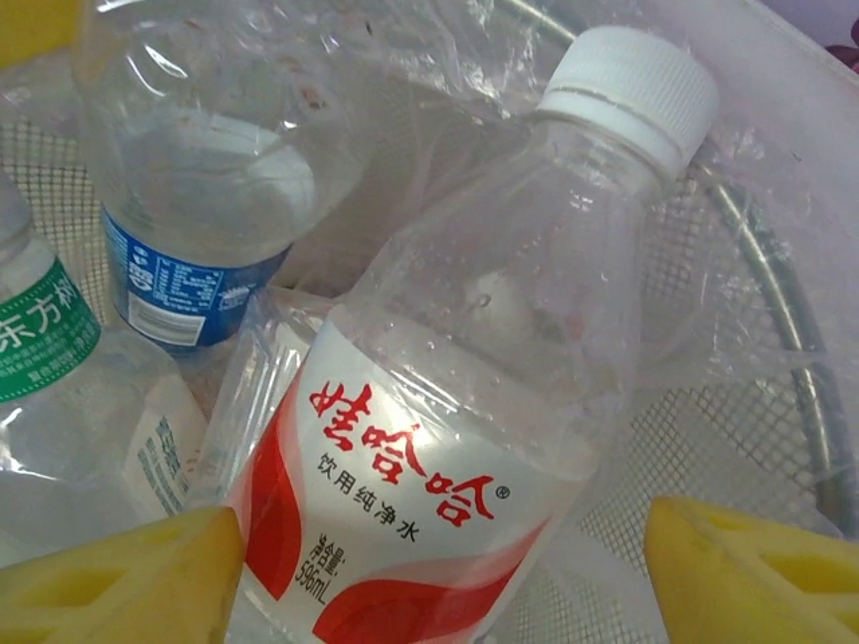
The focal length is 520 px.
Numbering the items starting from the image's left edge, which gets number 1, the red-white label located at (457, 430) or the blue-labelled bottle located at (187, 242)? The blue-labelled bottle.
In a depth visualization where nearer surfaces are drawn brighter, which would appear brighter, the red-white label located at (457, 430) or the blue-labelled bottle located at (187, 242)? The red-white label.
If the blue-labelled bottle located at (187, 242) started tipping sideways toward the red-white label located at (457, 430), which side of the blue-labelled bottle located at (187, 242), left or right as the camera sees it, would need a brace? Right.
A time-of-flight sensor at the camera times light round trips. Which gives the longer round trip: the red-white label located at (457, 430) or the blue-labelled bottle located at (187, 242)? The blue-labelled bottle.
